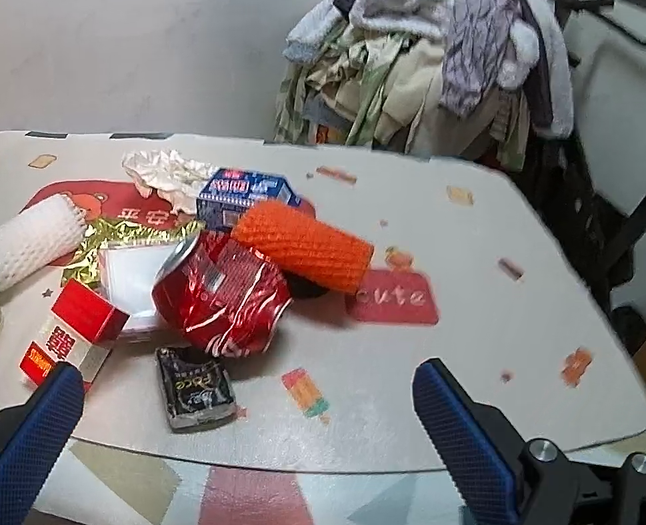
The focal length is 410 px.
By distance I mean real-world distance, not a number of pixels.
How distant is the point at (185, 67) from the point at (199, 236)?
around 1.055 metres
Depth estimate for the point at (51, 512), please.
around 0.200 metres
Depth of the point at (487, 156) from the viewer?
around 0.970 metres
How far away does the point at (463, 378) sit from the point where this was shot?
around 0.338 metres
i need the depth for the point at (199, 236)
around 0.301 metres
How much distance lies between the point at (51, 512) and the point at (396, 361), point to point?
around 0.299 metres
Of the two, the point at (310, 293) and the point at (185, 67), which is closest to the camera?
the point at (310, 293)
